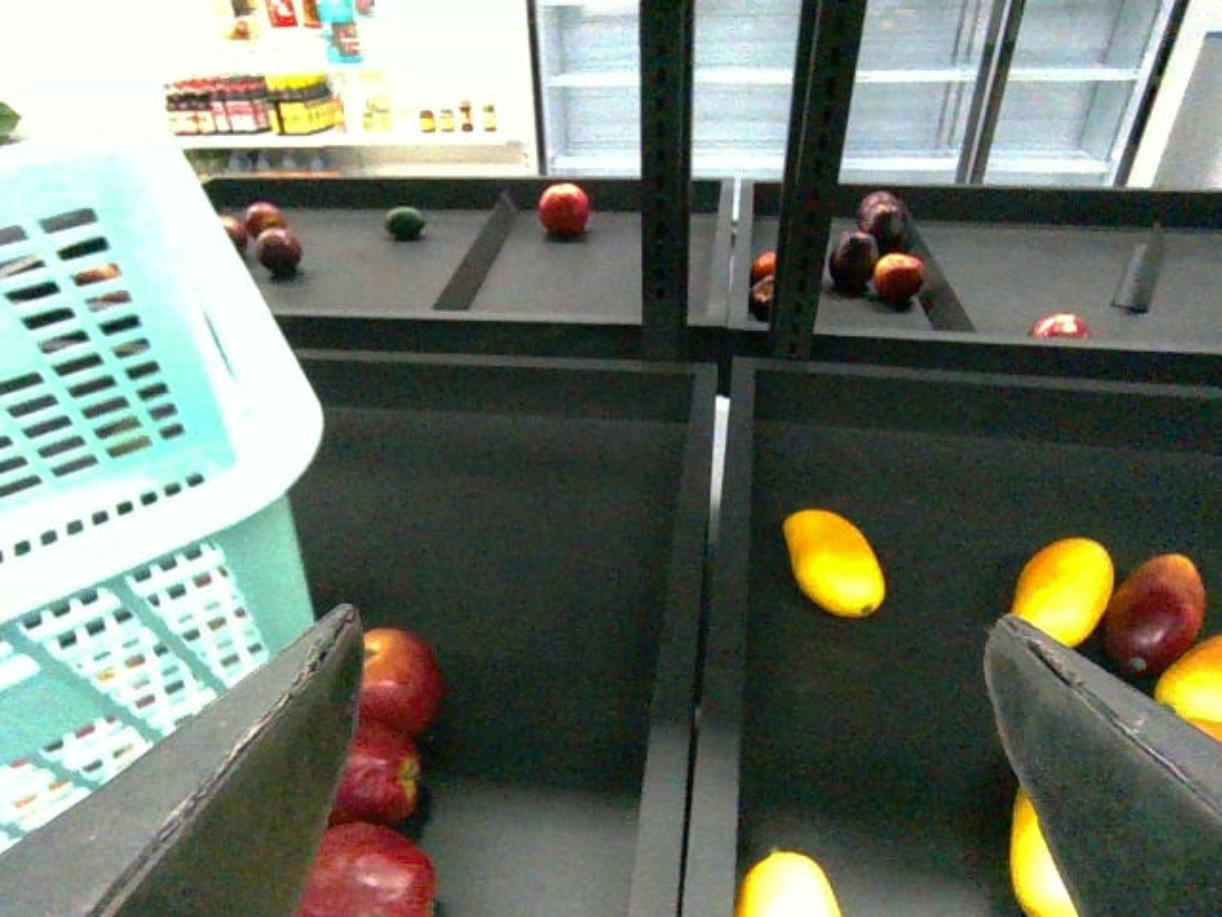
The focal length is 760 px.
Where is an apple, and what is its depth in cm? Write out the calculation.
Location: (564, 209)
Edges: (564, 184), (564, 239)
Apparent span = 239 - 184 = 55 px
Actual span: about 10.1 cm
Depth = focal length * actual span / apparent span = 760 * 10.1 / 55 = 139.6 cm
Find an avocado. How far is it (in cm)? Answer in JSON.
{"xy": [405, 224], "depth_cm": 141.9}
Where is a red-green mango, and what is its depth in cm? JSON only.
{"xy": [1156, 612], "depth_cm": 56.2}
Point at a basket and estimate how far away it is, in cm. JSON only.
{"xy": [115, 440], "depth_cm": 42.1}
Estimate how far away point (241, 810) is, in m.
0.07
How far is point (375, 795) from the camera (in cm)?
45.3
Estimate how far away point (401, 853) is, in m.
0.41
